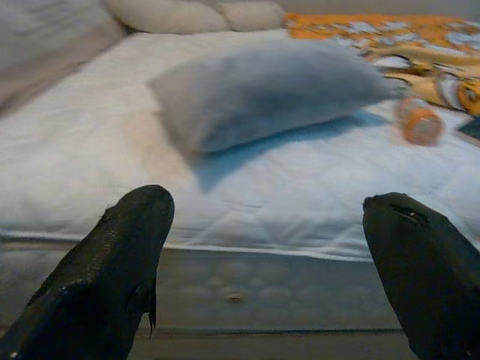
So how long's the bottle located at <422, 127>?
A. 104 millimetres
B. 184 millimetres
A
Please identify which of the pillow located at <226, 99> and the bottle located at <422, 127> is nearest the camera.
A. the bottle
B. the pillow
B
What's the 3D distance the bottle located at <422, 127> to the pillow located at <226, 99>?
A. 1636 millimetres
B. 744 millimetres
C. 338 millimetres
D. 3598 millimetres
C
